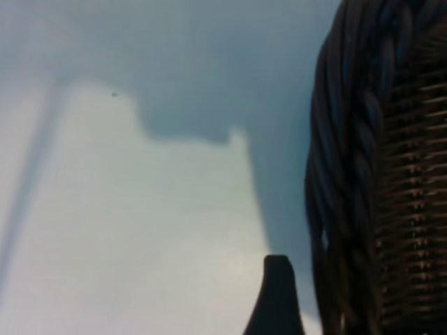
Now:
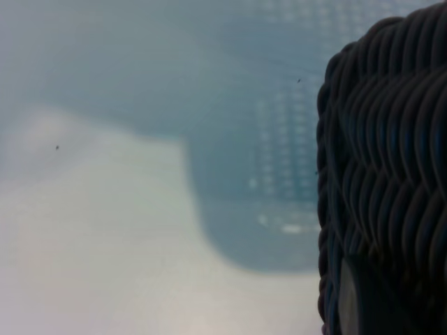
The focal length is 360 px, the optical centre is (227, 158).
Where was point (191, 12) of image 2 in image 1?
out of view
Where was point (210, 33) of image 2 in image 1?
out of view
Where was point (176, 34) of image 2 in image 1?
out of view
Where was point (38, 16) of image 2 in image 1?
out of view
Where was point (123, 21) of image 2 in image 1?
out of view
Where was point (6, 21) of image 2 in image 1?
out of view
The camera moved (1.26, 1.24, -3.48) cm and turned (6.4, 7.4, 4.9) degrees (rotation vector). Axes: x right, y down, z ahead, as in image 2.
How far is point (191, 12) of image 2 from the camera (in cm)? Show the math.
Match in image 1: out of view, so can't triangulate
Estimated depth ≈ 17.4 cm
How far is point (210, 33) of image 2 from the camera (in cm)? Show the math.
Match in image 1: out of view, so can't triangulate
Estimated depth ≈ 17.7 cm
